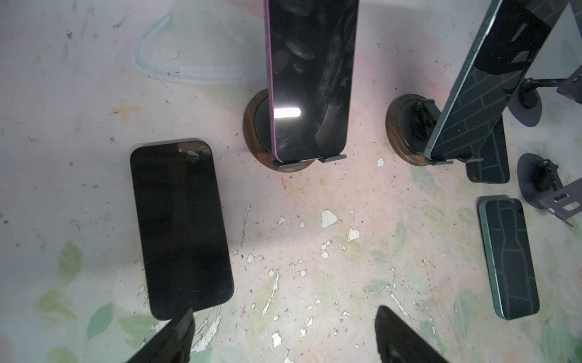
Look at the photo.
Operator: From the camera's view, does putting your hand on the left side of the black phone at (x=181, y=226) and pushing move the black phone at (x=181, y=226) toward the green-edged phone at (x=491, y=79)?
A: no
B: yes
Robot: B
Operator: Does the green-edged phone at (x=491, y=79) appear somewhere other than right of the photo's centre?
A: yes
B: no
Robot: B
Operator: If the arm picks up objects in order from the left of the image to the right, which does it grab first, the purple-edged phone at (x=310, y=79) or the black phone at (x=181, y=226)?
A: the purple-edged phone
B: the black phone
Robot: B
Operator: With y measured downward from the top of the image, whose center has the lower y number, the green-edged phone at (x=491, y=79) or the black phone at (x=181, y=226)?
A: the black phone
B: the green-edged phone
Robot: B
